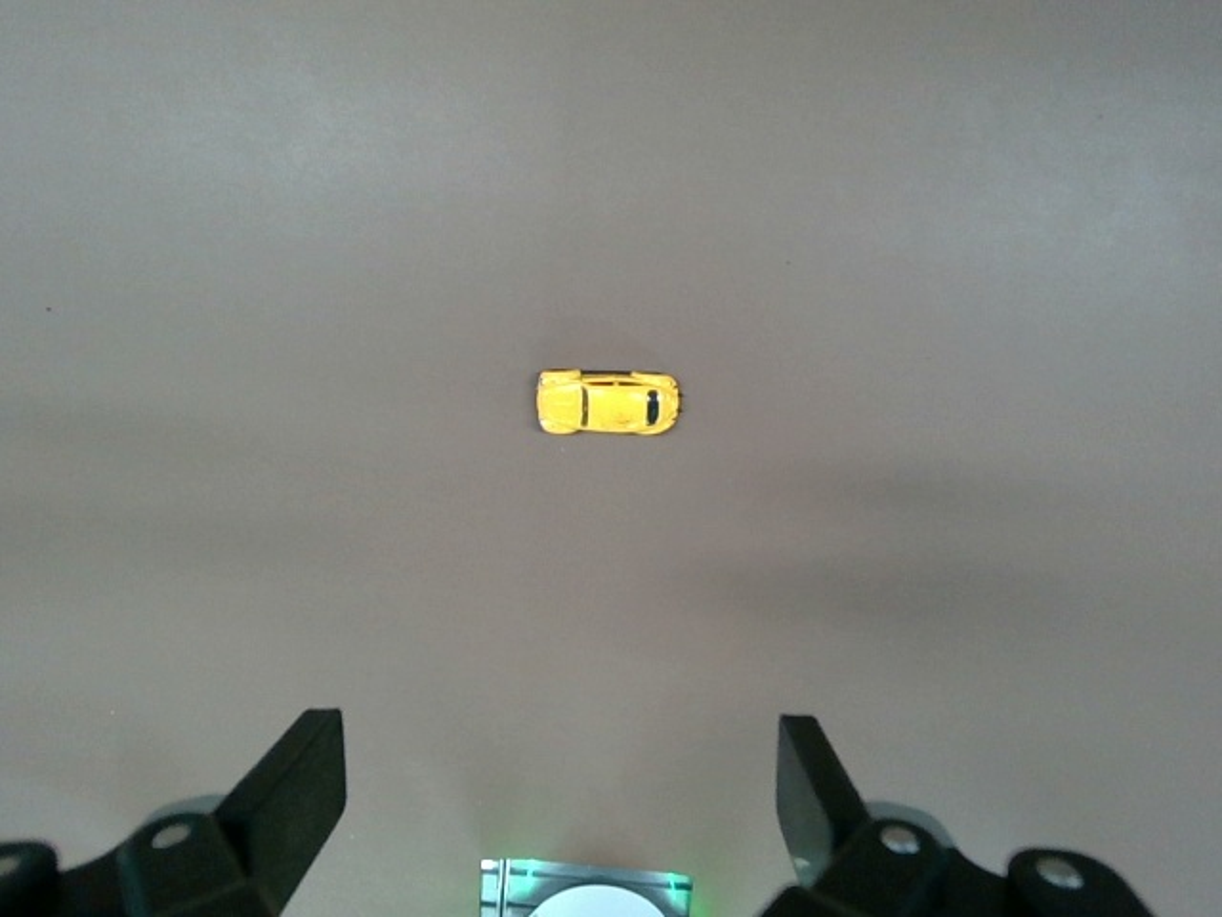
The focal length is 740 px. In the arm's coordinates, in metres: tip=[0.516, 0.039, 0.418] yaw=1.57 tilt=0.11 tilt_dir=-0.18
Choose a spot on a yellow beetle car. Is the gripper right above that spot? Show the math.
Yellow beetle car: at (596, 400)
Where the gripper would land: (605, 423)
Offset right in the image ≈ -0.007 m
Offset up in the image ≈ 0.018 m
Image right, in the arm's axes = (cos(yaw), sin(yaw)) = (cos(1.57), sin(1.57)) = (0.001, 1.000)
Image up, in the arm's axes = (-sin(yaw), cos(yaw)) = (-1.000, 0.001)
Move = offset right × image right + offset up × image up = -0.007 × (0.001, 1.000) + 0.018 × (-1.000, 0.001) = (-0.018, -0.007) m
Goal = tip + move = (0.516, 0.039) + (-0.018, -0.007) = (0.498, 0.032) m
Distance to move = √((-0.018)² + (-0.007)²) = 0.019 m
Lined up (within 0.02 m)? 0.019 < 0.02, so yes
